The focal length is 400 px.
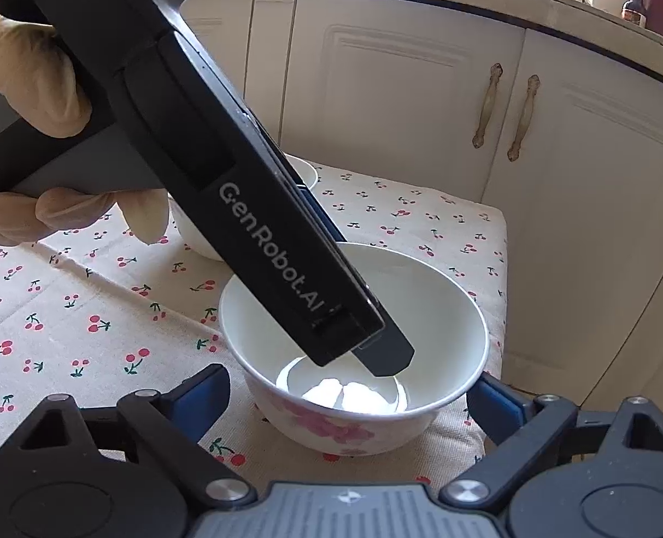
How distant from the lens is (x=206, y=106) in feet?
0.22

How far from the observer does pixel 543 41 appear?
47.2 centimetres

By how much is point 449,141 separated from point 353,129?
16.4 cm

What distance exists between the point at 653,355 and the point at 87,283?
0.77 meters

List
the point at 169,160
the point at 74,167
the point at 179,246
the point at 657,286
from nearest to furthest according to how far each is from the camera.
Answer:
the point at 169,160
the point at 74,167
the point at 179,246
the point at 657,286

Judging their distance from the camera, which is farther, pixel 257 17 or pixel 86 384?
pixel 257 17

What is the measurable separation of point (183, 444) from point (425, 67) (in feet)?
2.08

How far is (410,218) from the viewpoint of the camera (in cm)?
35.7

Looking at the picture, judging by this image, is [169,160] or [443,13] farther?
[443,13]

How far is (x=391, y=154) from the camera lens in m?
0.66

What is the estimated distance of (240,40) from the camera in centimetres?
65.5

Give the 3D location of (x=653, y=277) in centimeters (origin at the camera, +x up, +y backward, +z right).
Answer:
(-1.1, -56.0, 57.2)

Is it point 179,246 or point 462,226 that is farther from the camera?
point 462,226

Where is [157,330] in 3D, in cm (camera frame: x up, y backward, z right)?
(-3.3, -20.9, -9.7)

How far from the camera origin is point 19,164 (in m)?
0.10

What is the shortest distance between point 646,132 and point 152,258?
67.5 centimetres

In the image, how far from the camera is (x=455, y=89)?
22.48 inches

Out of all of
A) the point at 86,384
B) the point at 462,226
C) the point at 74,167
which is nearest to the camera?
the point at 74,167

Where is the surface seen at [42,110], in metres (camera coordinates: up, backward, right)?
(0.040, -0.077, -0.072)

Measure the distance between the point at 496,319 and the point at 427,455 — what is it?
0.12 meters

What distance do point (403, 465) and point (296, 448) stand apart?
0.04 meters

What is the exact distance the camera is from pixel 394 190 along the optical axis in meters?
0.41

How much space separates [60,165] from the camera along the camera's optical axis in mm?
101
